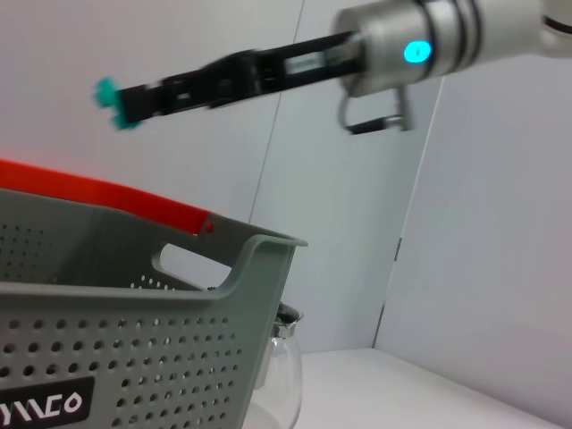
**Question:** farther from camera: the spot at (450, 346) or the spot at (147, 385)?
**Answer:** the spot at (450, 346)

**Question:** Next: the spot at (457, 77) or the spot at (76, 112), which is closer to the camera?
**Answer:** the spot at (76, 112)

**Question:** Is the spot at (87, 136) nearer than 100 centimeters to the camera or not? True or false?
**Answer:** true

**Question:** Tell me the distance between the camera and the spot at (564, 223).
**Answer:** 82.9 centimeters

